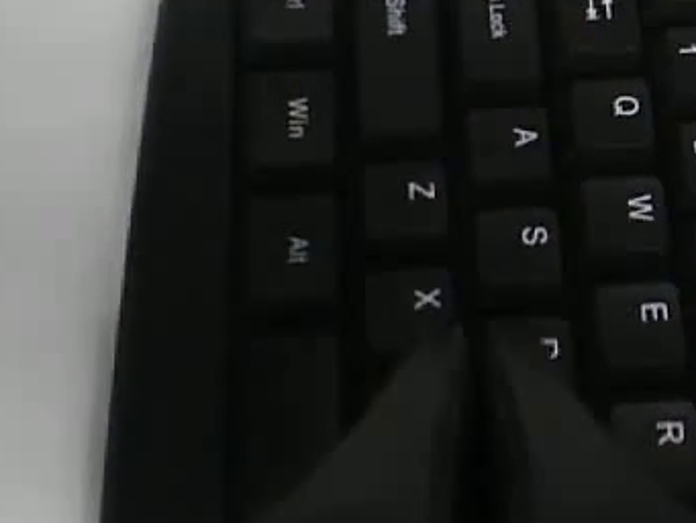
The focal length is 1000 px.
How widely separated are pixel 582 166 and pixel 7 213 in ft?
0.350

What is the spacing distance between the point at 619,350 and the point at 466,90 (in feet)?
0.176

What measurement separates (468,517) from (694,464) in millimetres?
71

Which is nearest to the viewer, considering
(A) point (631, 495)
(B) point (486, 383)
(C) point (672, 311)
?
(A) point (631, 495)

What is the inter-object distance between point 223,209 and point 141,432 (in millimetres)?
39

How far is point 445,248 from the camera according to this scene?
17.2cm

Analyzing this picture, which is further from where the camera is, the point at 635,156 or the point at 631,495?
the point at 635,156

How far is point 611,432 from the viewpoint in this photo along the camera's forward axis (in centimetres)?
16.1

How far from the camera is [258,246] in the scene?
0.571 feet

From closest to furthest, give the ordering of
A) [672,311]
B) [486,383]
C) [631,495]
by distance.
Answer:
1. [631,495]
2. [486,383]
3. [672,311]

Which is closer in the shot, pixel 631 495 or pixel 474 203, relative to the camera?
pixel 631 495

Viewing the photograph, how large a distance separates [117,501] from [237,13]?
0.287ft

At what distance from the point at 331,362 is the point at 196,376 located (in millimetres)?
23

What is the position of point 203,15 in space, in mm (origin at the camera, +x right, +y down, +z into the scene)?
(-27, -46, 190)

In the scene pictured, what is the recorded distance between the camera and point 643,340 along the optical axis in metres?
0.164

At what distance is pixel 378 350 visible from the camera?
16.7 centimetres

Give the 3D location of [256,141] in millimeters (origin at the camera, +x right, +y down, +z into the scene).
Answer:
(-16, -21, 179)

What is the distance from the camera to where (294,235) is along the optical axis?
6.86 inches

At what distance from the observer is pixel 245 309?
173mm

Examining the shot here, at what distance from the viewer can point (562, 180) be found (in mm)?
175

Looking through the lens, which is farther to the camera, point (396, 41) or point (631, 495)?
point (396, 41)

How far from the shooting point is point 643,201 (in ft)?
0.559

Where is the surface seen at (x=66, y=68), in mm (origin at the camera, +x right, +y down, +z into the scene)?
(-55, -38, 204)
